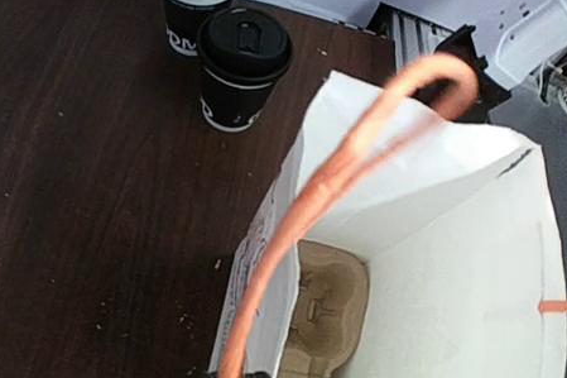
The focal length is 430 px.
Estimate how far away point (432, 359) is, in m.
0.212
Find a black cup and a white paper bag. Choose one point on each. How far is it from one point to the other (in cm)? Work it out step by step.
Black cup: pixel (245, 46), depth ~ 35.4 cm
White paper bag: pixel (452, 377), depth ~ 18.7 cm
Difference in the image plane ~ 24.0 cm
Depth difference = 35.4 - 18.7 = 16.7 cm
Distance = sqrt(difference in the image plane**2 + depth difference**2) = sqrt(24.0**2 + 16.7**2) = 29.2 cm
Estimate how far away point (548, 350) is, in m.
0.131
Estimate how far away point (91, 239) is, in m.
0.385
